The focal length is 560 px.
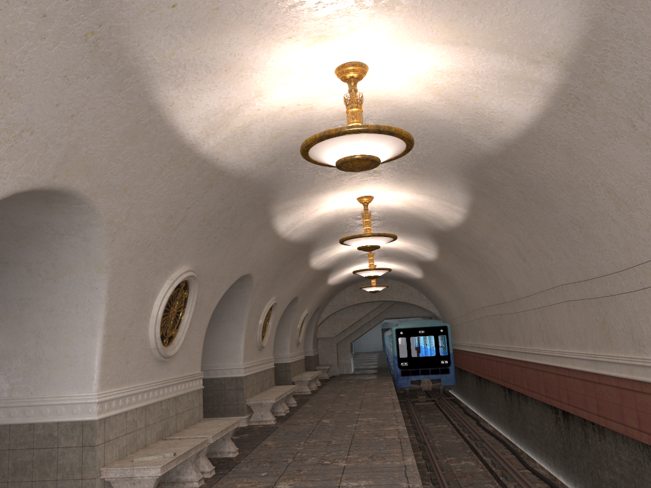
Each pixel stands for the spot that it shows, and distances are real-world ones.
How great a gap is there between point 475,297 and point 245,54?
11.2 metres

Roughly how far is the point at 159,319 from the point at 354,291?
17.6 meters

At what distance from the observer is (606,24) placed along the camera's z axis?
3.62 metres

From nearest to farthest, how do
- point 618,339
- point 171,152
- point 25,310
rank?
point 171,152 → point 25,310 → point 618,339

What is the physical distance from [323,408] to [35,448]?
8.49 m

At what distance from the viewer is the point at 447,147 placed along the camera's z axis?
6847 millimetres

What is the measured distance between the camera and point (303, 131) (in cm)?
634

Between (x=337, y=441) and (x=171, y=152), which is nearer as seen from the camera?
(x=171, y=152)

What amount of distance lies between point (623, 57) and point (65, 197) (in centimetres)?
423

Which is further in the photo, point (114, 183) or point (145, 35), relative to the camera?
point (114, 183)

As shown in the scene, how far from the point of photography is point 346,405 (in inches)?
542

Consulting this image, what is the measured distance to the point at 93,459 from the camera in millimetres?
5420

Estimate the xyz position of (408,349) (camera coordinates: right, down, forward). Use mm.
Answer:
(3049, 3867, 20720)

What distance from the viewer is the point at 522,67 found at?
14.9 ft

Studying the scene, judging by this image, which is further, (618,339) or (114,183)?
(618,339)

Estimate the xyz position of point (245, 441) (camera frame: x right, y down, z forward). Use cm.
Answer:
(-134, 332, 949)

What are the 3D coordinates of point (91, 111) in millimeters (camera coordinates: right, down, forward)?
(-1636, -926, 3937)

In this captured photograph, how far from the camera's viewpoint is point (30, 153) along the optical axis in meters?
3.72

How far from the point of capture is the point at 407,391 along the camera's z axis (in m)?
21.6

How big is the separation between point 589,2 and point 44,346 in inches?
218

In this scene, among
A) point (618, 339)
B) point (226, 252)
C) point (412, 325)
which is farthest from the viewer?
point (412, 325)

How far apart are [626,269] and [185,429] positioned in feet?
19.2

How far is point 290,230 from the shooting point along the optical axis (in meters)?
10.2
